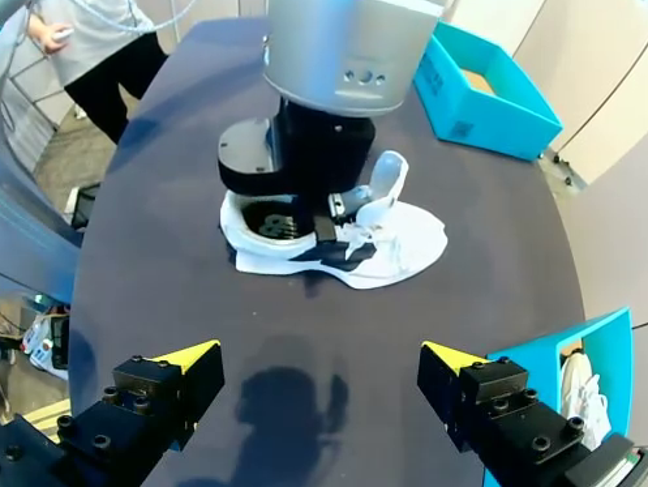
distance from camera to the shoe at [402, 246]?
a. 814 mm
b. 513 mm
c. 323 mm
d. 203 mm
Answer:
c
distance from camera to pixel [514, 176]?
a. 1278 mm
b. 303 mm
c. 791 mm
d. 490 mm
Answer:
d
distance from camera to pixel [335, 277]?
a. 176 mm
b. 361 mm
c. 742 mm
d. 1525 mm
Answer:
b
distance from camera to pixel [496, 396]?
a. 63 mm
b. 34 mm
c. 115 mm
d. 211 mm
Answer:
a
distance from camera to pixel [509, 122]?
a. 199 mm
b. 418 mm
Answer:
b
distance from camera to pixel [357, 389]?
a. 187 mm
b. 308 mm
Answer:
b
